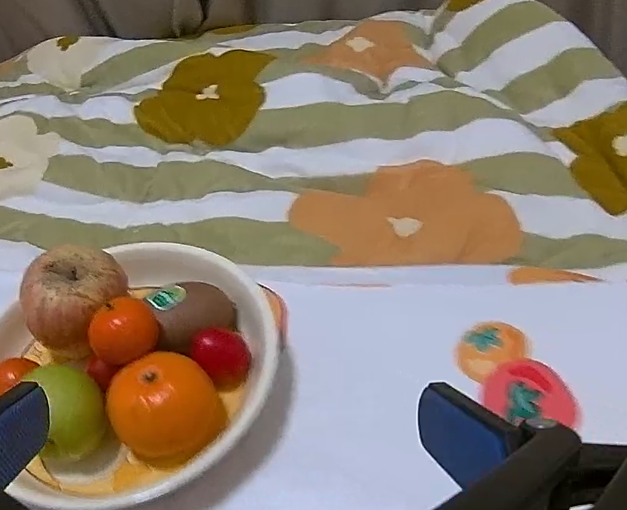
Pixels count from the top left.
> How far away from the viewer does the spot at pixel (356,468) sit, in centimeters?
29.2 cm
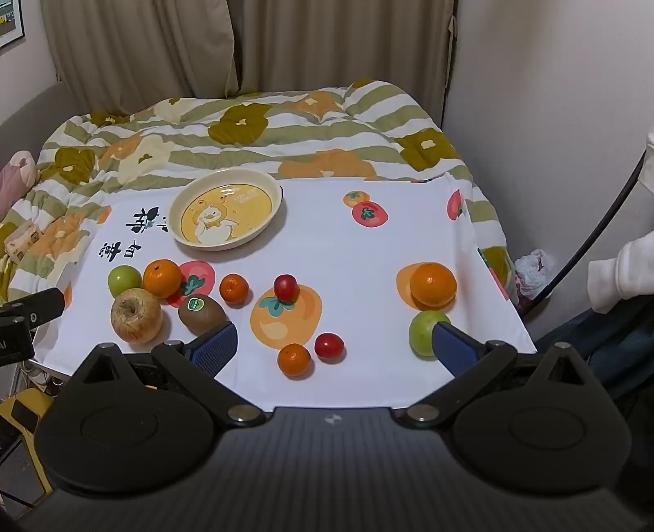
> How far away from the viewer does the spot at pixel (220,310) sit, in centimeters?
35.5 cm
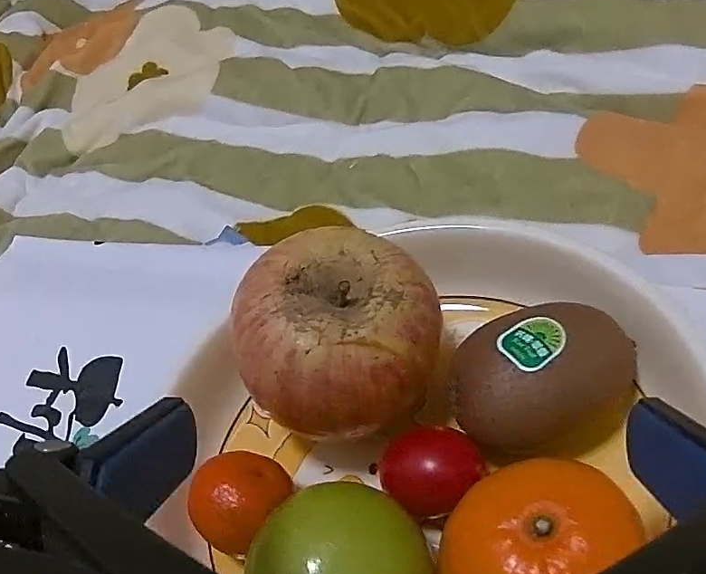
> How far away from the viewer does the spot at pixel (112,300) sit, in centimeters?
33.3 cm
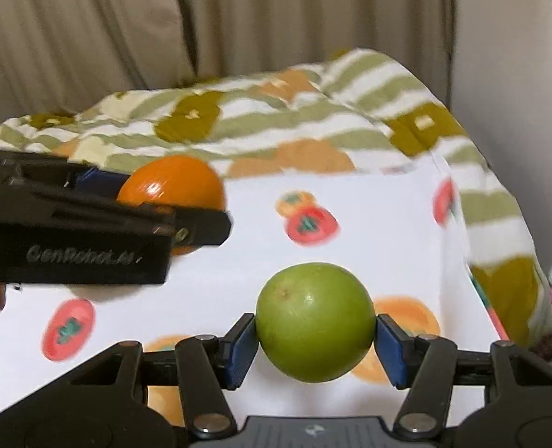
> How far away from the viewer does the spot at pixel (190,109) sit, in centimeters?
108.8 cm
